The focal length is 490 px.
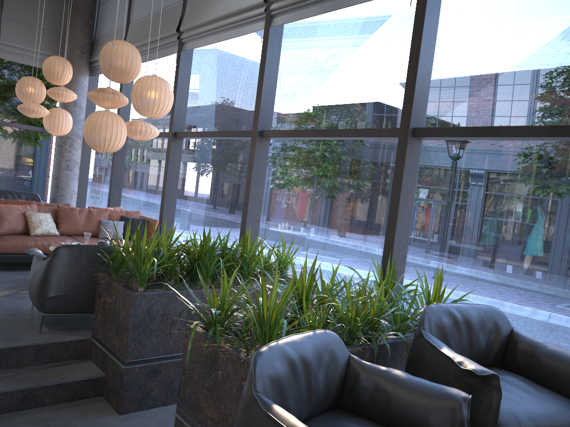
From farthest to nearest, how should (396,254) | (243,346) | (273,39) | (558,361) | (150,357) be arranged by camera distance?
(273,39), (396,254), (150,357), (558,361), (243,346)

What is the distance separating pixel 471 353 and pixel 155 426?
2204 mm

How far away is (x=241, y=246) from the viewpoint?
4.42 metres

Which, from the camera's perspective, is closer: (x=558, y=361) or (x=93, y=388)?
(x=558, y=361)

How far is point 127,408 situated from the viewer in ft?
11.8

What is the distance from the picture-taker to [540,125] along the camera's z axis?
3269 millimetres

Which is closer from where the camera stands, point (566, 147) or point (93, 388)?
point (566, 147)

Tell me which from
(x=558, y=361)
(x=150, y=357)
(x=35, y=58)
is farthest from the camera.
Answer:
(x=35, y=58)

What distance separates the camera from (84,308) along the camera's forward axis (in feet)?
13.6

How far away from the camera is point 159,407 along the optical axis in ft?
13.6

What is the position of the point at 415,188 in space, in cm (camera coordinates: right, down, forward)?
(110, -21, 415)

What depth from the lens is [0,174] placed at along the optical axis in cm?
1699

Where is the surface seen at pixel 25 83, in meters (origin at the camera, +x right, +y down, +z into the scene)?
(-4.31, -2.16, 8.19)

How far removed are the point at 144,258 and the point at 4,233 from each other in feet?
11.5

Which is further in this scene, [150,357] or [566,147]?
[150,357]

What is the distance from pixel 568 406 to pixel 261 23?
478 cm

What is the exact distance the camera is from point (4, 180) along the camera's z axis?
17084 mm

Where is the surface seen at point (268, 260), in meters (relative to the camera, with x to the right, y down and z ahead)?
(-0.16, 0.43, 4.56)

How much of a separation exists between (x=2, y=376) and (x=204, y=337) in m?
1.83

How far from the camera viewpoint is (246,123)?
6.08m

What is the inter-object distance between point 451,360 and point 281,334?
91 centimetres

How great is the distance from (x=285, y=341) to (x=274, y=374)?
20cm

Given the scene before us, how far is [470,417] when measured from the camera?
2.44 meters
